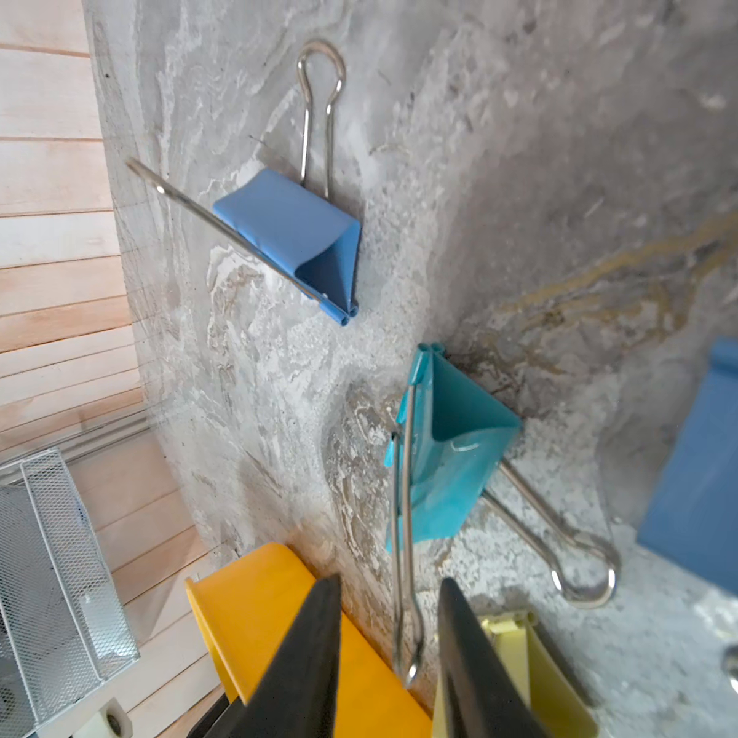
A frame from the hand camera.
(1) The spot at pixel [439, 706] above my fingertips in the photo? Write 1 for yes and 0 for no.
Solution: 0
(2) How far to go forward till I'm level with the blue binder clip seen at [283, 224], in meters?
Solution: 0.067
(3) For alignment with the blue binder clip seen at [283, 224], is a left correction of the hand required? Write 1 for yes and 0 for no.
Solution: 1
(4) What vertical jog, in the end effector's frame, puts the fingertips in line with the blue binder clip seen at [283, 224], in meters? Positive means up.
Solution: 0.067
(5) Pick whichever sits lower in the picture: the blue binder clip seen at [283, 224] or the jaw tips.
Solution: the jaw tips
